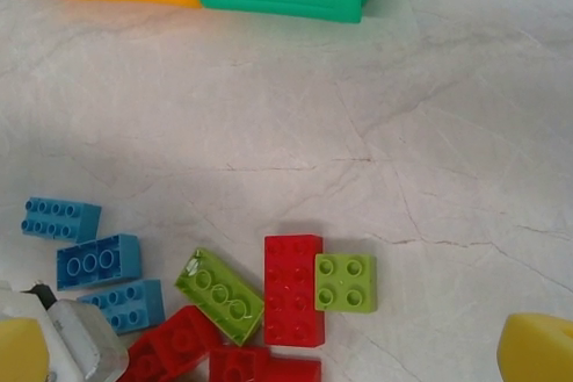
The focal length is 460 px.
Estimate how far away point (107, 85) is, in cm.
39.7
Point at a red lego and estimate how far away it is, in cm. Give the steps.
Location: (294, 323)
Edge pixels: (294, 236), (294, 345)
Span in the image = 345 − 236 = 109 px
Actual span ≈ 6.2 cm
Distance from the camera = focal length × actual span ÷ span in the image = 460 × 6.2 ÷ 109 = 26.2 cm
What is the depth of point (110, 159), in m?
0.376
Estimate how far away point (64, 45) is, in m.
0.434
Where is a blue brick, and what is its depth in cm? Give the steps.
Location: (108, 259)
Edge pixels: (94, 240), (100, 284)
Span in the image = √((100 − 94)² + (284 − 240)²) = 44 px
Actual span ≈ 3.3 cm
Distance from the camera = focal length × actual span ÷ span in the image = 460 × 3.3 ÷ 44 = 34.5 cm
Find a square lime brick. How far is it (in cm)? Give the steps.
Location: (345, 276)
Edge pixels: (316, 283), (376, 283)
Span in the image = 376 − 316 = 60 px
Actual span ≈ 3.4 cm
Distance from the camera = focal length × actual span ÷ span in the image = 460 × 3.4 ÷ 60 = 26.1 cm
